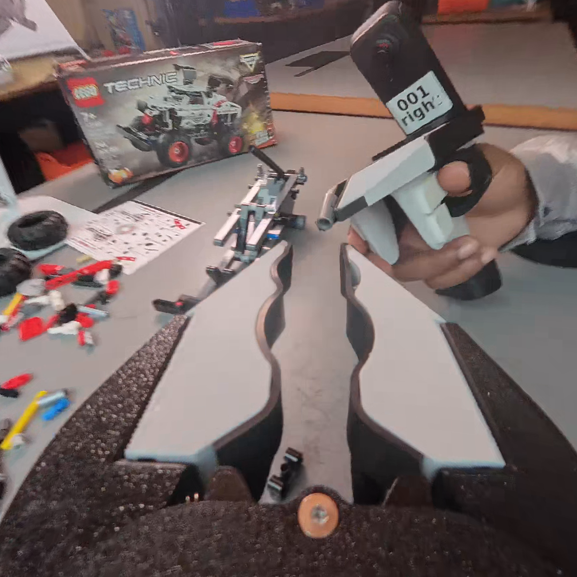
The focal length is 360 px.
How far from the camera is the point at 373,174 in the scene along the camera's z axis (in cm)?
16.8

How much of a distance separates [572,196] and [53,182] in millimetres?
653

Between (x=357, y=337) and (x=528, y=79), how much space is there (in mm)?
828

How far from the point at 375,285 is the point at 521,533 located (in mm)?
69

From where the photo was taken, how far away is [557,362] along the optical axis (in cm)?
22.7

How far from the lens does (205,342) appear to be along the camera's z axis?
0.293 feet

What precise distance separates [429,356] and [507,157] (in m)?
0.22

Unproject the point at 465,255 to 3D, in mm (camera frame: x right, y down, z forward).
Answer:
(118, -22, 228)

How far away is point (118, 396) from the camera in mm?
77

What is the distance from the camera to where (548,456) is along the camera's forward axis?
0.198 feet

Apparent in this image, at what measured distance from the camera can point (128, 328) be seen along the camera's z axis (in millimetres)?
307

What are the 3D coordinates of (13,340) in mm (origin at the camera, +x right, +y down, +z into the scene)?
(-223, 42, 313)

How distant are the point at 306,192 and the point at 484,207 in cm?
25.8

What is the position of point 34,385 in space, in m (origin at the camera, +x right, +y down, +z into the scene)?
(-0.181, 0.070, 0.274)

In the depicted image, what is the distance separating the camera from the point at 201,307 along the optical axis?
0.10 m

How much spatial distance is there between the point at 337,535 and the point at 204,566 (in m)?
0.02

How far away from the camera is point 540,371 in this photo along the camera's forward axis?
0.735 feet

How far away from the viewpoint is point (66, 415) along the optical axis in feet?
0.82
